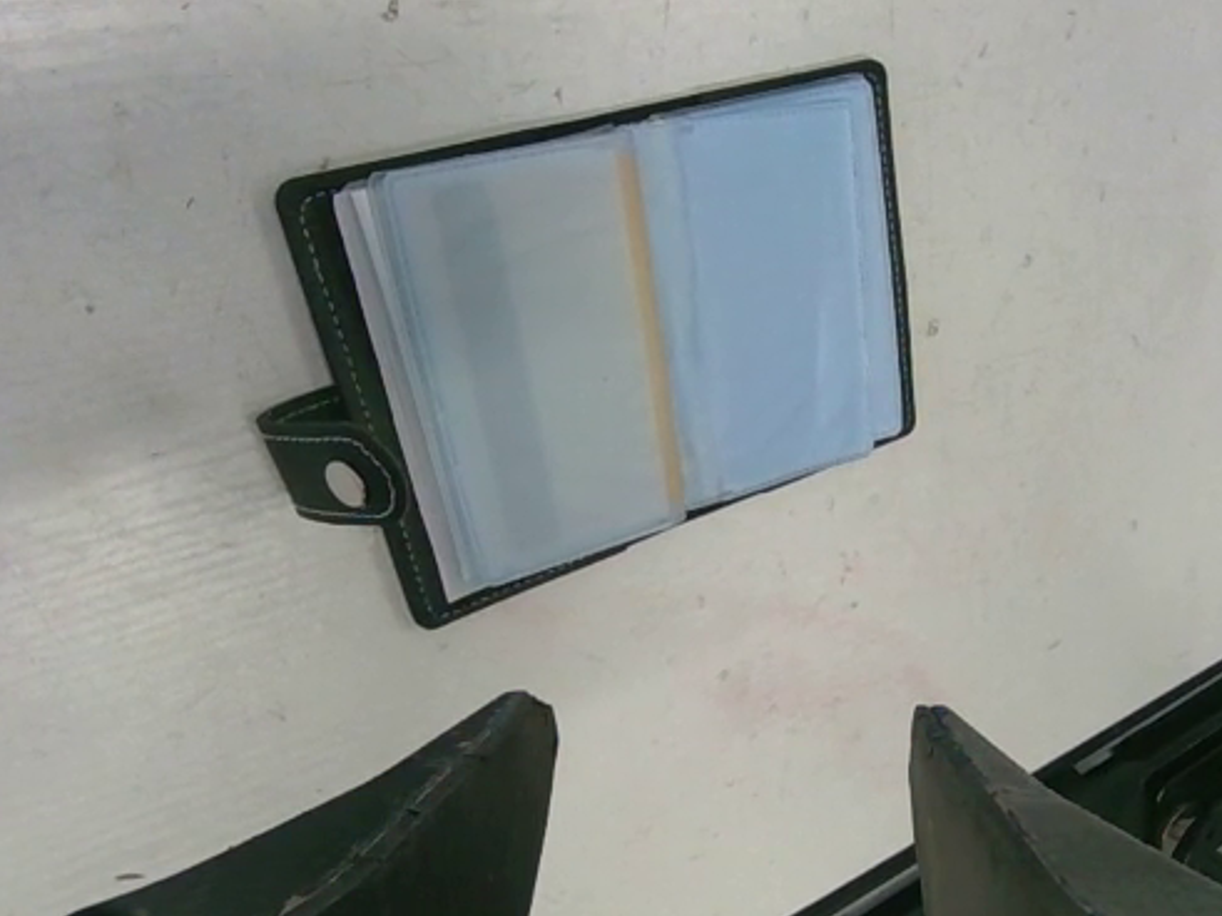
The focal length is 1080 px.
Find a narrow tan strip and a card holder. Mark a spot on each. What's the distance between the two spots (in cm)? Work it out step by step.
Narrow tan strip: at (625, 158), depth: about 24.1 cm
Card holder: at (603, 287), depth: about 24.8 cm
Gap in the image plane: about 2.8 cm
Depth gap = 24.8 - 24.1 = 0.7 cm
Straight-line distance = sqrt(gap in the image plane^2 + depth gap^2) = sqrt(2.8^2 + 0.7^2) = 2.9 cm
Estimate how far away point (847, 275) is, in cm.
28.7
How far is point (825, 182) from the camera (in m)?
0.27
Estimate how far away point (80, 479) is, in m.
0.21
